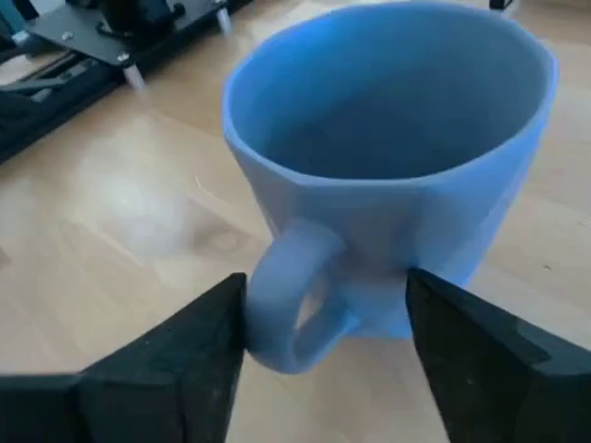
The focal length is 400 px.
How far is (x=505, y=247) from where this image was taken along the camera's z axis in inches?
7.05

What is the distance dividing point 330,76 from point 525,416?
126 mm

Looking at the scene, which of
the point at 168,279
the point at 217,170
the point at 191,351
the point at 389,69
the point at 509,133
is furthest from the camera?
the point at 217,170

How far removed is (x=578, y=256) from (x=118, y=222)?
0.768ft

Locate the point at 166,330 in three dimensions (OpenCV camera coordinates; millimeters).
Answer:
(-23, 19, 71)

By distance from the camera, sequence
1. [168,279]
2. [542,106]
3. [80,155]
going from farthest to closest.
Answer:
[80,155], [168,279], [542,106]

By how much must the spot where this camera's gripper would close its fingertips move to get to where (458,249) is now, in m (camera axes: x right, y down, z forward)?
(0.037, -0.011, 0.005)

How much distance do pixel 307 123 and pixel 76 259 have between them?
15.5cm

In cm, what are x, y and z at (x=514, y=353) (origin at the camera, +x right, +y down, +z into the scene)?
(3.6, 2.2, 6.5)

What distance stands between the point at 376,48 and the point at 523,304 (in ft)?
0.380

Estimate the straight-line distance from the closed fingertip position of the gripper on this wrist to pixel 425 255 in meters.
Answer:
0.028

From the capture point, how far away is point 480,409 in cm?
7.6

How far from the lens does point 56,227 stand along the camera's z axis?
0.244 m

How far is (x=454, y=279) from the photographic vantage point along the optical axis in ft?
0.436

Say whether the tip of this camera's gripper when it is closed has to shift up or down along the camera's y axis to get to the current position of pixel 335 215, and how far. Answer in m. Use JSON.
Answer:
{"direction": "up", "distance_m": 0.020}

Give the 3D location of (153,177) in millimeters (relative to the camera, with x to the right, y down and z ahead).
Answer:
(-91, -28, 257)

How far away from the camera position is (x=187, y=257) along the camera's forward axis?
0.686 ft

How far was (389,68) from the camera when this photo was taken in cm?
15.0

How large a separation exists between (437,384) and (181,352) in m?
0.061

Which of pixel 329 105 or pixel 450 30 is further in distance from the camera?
pixel 329 105

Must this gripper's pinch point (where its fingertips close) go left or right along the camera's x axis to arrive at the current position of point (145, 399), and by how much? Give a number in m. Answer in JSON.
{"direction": "left", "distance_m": 0.026}

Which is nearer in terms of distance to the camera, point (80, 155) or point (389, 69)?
point (389, 69)

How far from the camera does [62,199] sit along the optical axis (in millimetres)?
259

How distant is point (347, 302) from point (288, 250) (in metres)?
0.041

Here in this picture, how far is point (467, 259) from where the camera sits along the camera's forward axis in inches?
4.94

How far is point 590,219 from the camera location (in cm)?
18.0

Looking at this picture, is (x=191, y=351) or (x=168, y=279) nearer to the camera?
(x=191, y=351)
